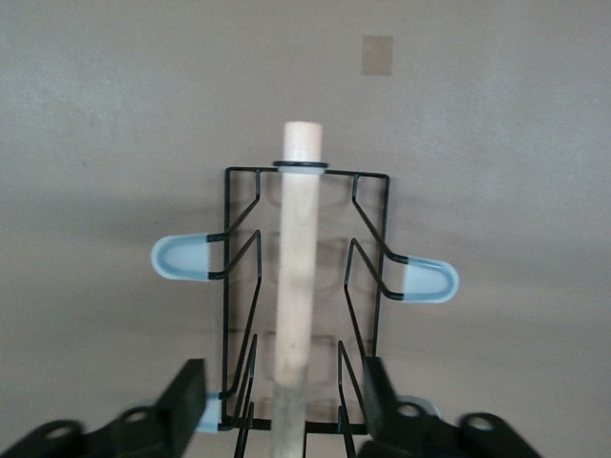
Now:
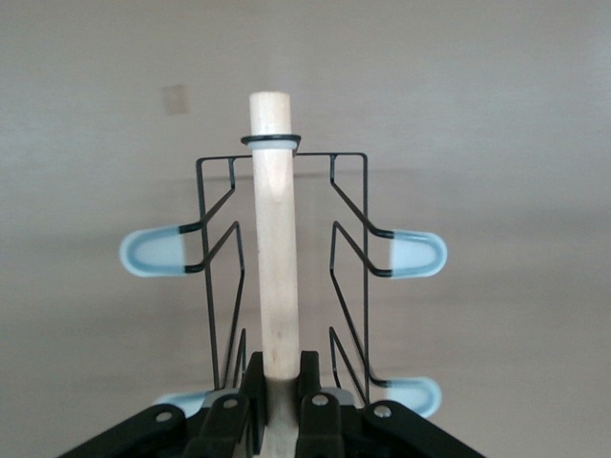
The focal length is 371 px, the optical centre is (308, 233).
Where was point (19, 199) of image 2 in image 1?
[147, 158]
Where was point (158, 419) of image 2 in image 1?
on the gripper
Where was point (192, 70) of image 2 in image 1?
[410, 18]
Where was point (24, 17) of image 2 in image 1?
out of view
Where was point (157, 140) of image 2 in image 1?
[342, 106]
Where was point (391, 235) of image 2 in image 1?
moved
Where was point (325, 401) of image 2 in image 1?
on the gripper
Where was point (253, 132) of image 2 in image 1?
moved
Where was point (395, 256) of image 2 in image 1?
moved
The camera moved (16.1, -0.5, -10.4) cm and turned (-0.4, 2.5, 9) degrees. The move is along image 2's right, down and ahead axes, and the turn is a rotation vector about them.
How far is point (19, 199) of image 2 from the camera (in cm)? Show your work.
Match in image 1: (147, 158)
Lens distortion: small
With the camera's turn undone = (147, 158) rotated by (0.4, -2.5, -9) degrees = (117, 182)
Shift in x = 117 - 19 = 98 px
Pixels from centre = 117 - 308 = -191 px
Depth = (focal length * move right - pixels from centre * move ahead) / shift = (371 * 16.1 - (-191) * (-10.4)) / 98 = (5973.1 - 1986.4) / 98 = 3986.7 / 98 = 40.7 cm
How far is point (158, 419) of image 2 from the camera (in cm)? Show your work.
Match in image 1: it moves with the camera, so can't triangulate
Estimated depth: about 10.7 cm
